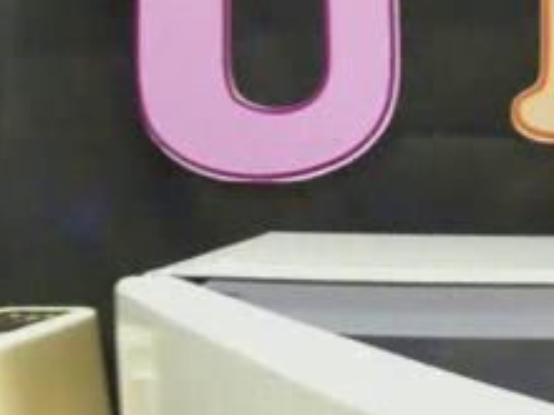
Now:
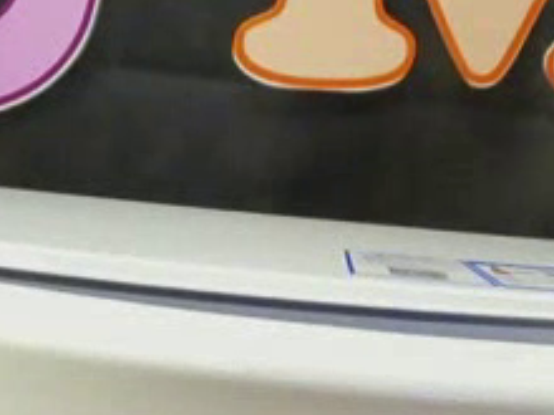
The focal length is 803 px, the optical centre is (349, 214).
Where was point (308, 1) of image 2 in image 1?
out of view
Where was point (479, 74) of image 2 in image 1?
out of view
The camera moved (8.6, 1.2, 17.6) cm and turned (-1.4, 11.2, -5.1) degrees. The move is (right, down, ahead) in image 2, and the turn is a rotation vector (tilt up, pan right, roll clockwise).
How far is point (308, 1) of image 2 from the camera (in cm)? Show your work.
Match in image 1: out of view, so can't triangulate
Depth: about 48.2 cm
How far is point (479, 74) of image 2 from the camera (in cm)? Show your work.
Match in image 1: out of view, so can't triangulate
Depth: about 48.6 cm
